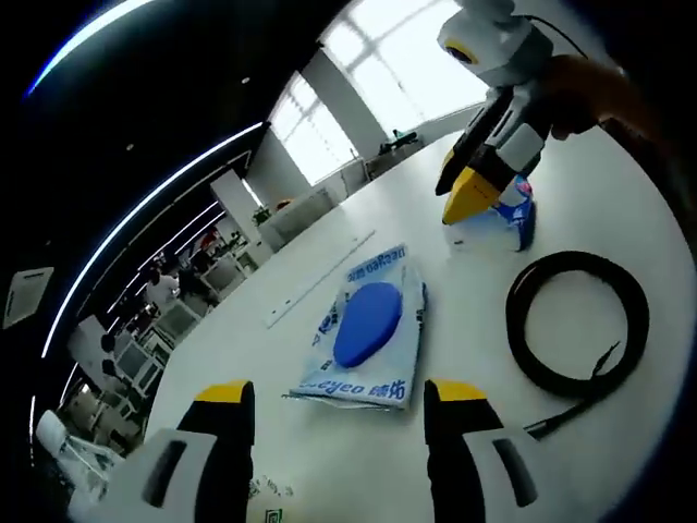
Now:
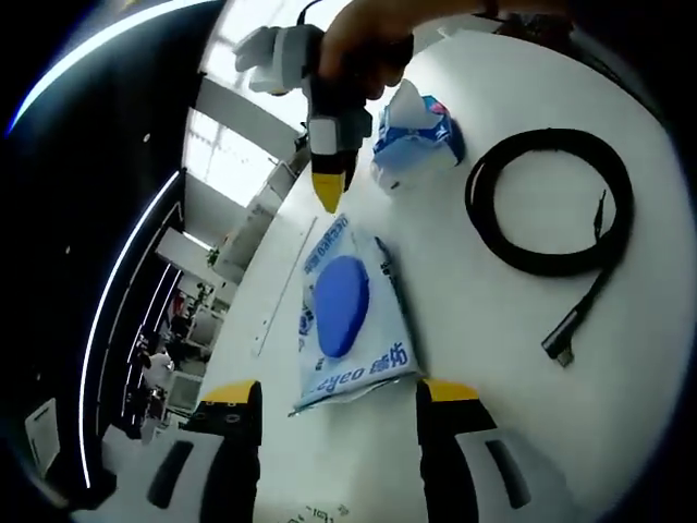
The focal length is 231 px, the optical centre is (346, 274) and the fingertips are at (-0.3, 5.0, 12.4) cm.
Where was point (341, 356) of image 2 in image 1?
[348, 368]
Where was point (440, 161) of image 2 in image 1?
[505, 242]
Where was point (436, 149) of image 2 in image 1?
[506, 230]
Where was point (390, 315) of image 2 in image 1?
[405, 355]
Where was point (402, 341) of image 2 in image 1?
[405, 380]
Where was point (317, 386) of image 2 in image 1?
[318, 383]
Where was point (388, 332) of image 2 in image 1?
[397, 368]
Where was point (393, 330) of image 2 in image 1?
[402, 369]
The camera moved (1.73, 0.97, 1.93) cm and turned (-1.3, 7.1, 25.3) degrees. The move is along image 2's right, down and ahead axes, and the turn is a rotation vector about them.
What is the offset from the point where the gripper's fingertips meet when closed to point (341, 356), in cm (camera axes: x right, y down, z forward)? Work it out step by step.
Same point in image 1: (348, 368)
Lens distortion: too large to triangulate
Depth ~ 17.9 cm
Right of the camera ~ -0.4 cm
Down from the camera ~ 6.7 cm
Offset = (right, down, depth) - fingertips = (-0.4, 6.7, 17.9) - (-0.3, 5.0, 12.4) = (-0.1, 1.7, 5.5) cm
Between the fingers? no
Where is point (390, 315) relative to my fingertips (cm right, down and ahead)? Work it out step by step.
Same point in image 1: (405, 355)
Lens distortion: too large to triangulate
Depth ~ 15.9 cm
Right of the camera = (x - centre x) * depth / focal length = (390 - 346) * 15.9 / 231 = 3.0 cm
Down from the camera = (y - centre y) * depth / focal length = (315 - 274) * 15.9 / 231 = 2.8 cm
Offset = (right, down, depth) - fingertips = (3.0, 2.8, 15.9) - (-0.3, 5.0, 12.4) = (3.3, -2.2, 3.5) cm
Between the fingers? no
